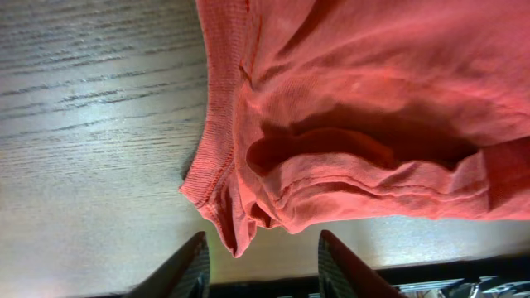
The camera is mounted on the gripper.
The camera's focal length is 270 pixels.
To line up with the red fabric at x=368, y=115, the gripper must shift right.
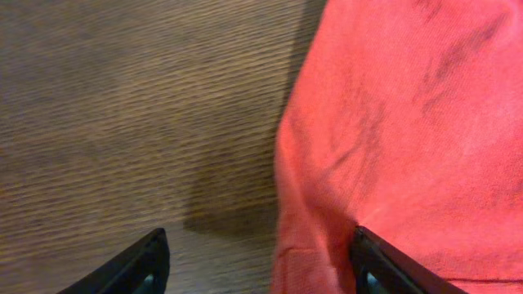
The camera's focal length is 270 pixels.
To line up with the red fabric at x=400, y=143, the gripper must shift right.
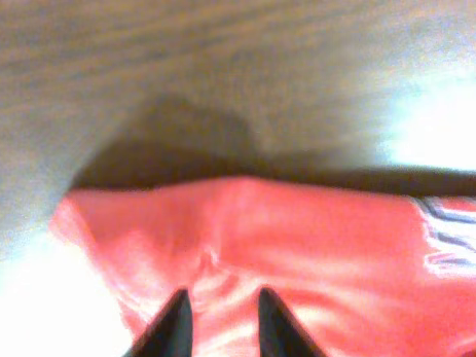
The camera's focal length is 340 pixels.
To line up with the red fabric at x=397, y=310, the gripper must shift right.
